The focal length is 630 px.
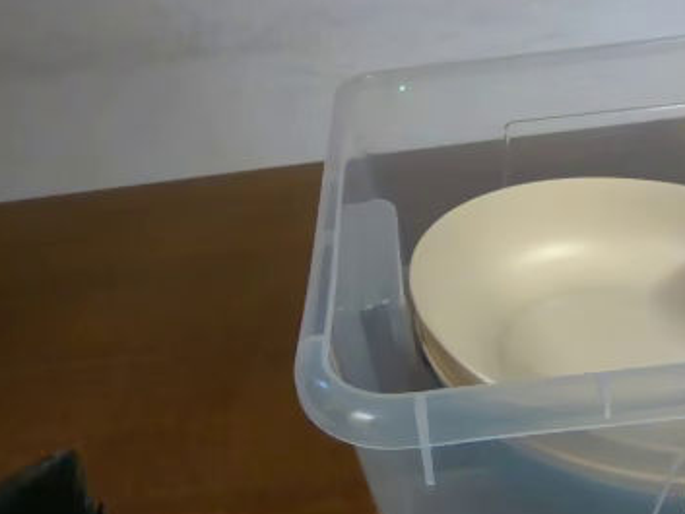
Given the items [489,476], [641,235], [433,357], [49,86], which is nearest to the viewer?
[489,476]

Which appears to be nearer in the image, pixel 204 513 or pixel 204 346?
pixel 204 513

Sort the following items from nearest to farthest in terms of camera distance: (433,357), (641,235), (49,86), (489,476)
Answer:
1. (489,476)
2. (433,357)
3. (641,235)
4. (49,86)

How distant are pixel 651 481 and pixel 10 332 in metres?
0.415

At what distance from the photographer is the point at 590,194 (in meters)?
0.341

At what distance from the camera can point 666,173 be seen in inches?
14.98

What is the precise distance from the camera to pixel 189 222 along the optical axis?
0.550 m

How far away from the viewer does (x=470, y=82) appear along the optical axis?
0.363m

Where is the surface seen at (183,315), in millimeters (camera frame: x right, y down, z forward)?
(-105, 39, 433)

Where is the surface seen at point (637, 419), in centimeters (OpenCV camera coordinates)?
(6.7, 3.7, 13.7)

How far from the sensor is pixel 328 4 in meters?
0.553

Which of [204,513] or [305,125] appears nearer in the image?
[204,513]

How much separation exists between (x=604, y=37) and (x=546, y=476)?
484 millimetres

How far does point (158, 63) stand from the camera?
585mm

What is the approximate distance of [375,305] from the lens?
237 mm

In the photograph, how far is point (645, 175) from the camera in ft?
1.254

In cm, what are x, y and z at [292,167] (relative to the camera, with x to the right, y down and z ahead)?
(-4.7, -8.6, 61.5)

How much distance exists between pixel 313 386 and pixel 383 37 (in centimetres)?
47.1

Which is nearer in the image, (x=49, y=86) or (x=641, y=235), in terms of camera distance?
(x=641, y=235)

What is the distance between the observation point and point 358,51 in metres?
0.572

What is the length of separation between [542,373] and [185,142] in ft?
1.457

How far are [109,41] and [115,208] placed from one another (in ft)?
0.486
